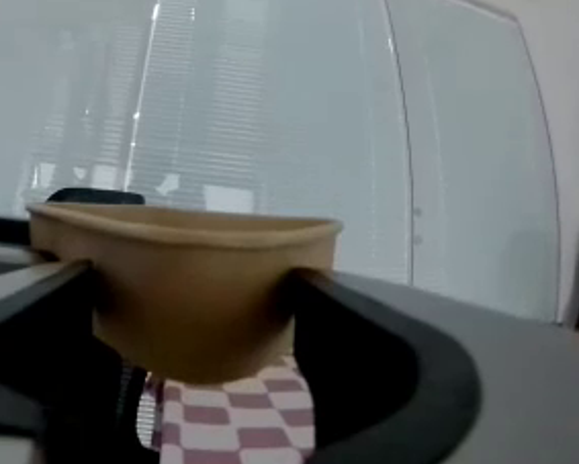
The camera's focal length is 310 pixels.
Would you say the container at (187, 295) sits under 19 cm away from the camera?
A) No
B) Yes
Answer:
B) Yes
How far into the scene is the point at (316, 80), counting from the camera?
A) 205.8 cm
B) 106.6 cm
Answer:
B) 106.6 cm
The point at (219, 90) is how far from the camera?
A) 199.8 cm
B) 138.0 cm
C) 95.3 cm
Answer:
C) 95.3 cm
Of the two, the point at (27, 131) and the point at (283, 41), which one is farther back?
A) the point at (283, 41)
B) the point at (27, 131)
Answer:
A) the point at (283, 41)
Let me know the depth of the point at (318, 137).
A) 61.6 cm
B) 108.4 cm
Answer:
B) 108.4 cm
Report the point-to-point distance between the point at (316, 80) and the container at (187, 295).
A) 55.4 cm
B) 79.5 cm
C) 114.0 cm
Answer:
C) 114.0 cm
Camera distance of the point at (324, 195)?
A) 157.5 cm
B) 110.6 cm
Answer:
B) 110.6 cm
